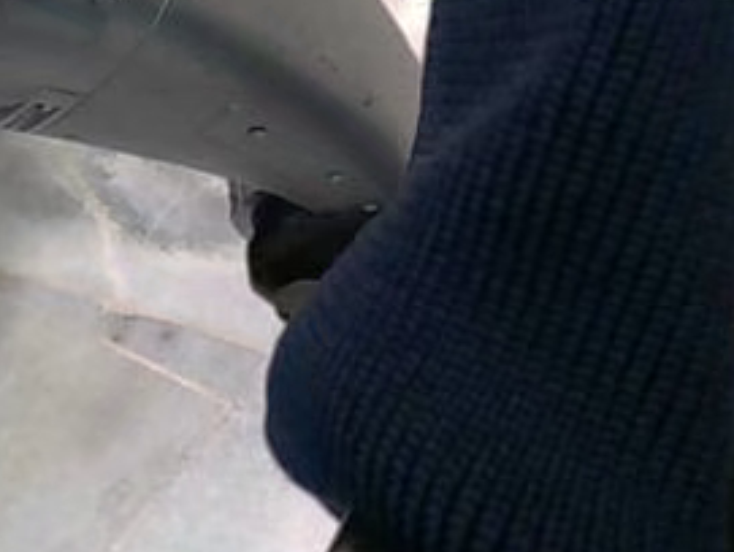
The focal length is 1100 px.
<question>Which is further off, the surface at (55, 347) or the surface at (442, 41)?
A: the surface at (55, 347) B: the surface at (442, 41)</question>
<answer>A</answer>
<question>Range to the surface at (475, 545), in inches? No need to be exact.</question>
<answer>2in</answer>
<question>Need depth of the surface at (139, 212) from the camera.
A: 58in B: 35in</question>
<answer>B</answer>
